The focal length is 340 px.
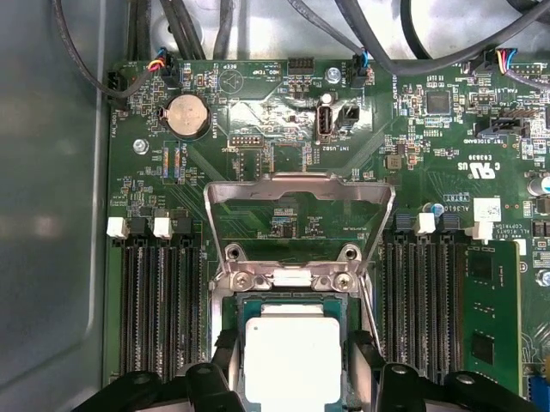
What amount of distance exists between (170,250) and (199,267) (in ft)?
0.05

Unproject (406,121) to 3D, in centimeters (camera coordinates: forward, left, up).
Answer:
(16.6, -6.5, 4.3)

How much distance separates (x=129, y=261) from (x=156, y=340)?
0.04 metres

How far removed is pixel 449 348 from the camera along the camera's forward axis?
0.16 metres

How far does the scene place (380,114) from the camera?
16.6cm

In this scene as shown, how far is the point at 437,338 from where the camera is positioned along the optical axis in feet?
0.51

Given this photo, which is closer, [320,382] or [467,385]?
[467,385]

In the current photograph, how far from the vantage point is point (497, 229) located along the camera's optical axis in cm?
16.2

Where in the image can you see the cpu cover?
(300, 183)

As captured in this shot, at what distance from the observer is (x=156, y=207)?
16.5cm

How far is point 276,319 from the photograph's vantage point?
152 millimetres

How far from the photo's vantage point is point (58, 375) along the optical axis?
133 millimetres

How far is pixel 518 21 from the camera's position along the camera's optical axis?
15.4 centimetres

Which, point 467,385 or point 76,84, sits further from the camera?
point 76,84

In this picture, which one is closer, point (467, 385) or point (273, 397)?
point (467, 385)

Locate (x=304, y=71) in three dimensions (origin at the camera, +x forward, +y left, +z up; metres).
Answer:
(0.166, -0.016, 0.068)

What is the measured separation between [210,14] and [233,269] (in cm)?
14.0

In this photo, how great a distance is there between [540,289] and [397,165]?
0.295 feet
